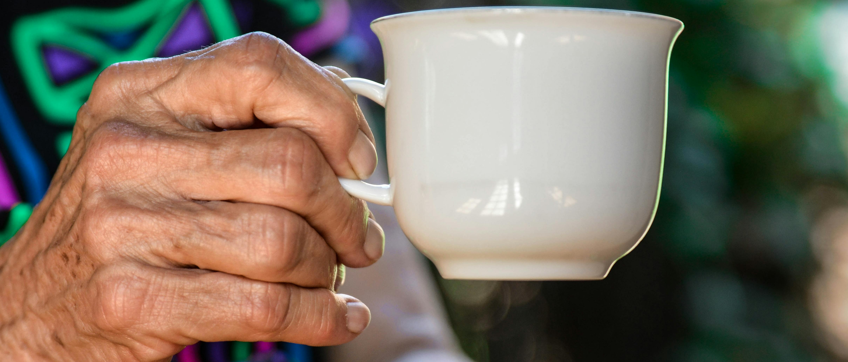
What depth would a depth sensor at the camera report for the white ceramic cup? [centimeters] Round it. I'd estimate 24 cm.
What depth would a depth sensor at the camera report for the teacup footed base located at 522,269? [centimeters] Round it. I'd estimate 26 cm.
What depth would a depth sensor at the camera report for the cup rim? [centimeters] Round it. I'd estimate 24 cm.
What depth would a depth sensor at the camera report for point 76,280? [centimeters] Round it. I'd estimate 29 cm.
